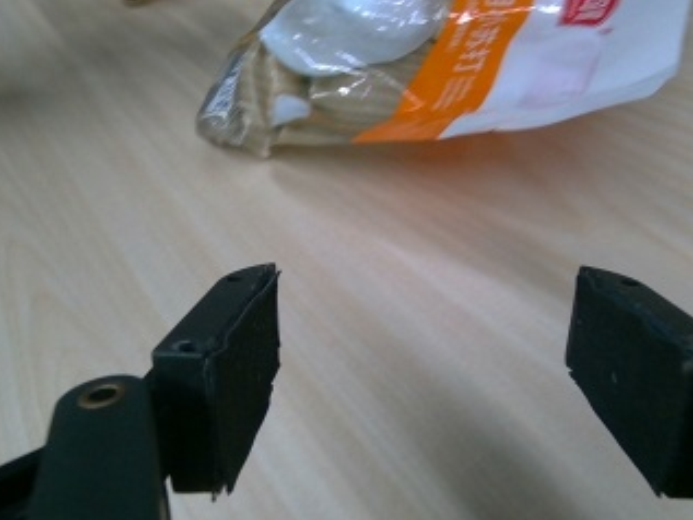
The range from the camera to the spot at pixel (x=418, y=346) is 15.3 cm.
In this image, the depth of the spot at pixel (x=302, y=256) is roughly 18.5 cm.
From the look of it, the spot at pixel (x=114, y=385) is 6.9 cm from the camera.
In this image, the depth of the spot at pixel (x=597, y=195) is roughly 16.6 cm.
